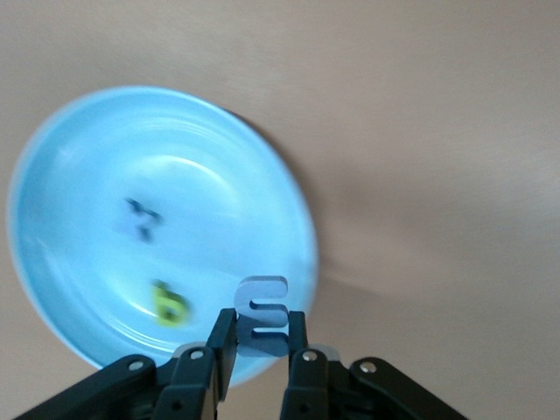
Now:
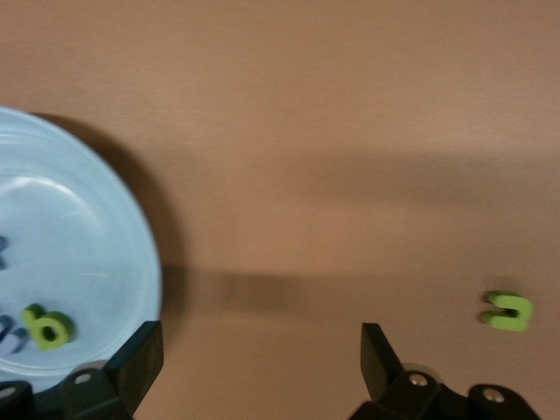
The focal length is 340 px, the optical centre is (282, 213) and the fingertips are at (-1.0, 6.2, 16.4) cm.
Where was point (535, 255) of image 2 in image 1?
out of view
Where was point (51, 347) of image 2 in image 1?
[170, 327]
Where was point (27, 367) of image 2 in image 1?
[148, 339]
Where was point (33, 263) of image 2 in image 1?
[173, 246]
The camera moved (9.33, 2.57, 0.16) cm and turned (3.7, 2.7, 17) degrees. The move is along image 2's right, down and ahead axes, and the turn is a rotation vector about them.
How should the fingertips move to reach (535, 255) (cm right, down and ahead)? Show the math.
Match in image 1: out of view, so can't triangulate
Depth ≈ 21.4 cm
Right of the camera ≈ 16.1 cm
Down from the camera ≈ 2.7 cm
Offset = (right, down, depth) - fingertips = (16.1, 2.7, 21.4) - (-1.0, 6.2, 16.4) = (17.1, -3.5, 5.0) cm
Between the fingers? no
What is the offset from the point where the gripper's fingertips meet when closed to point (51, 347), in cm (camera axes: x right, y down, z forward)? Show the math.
Match in image 1: (170, 327)
Lens distortion: small
Without the rotation = (170, 327) rotated by (-3.7, -2.7, -17) degrees = (192, 385)
Disparity in x = 192 - 51 = 141 px
Pixels from centre = 192 - 282 = -90 px
Depth = (focal length · move right - pixels from centre · move ahead) / disparity = (340 · 9.33 - (-90) · 0.16) / 141 = (3172.2 - (-14.4)) / 141 = 3186.6 / 141 = 22.6 cm
Right of the camera ≈ -15.6 cm
Down from the camera ≈ 9.0 cm
Offset = (right, down, depth) - fingertips = (-15.6, 9.0, 22.6) - (-1.0, 6.2, 16.4) = (-14.6, 2.8, 6.2) cm
Between the fingers? no
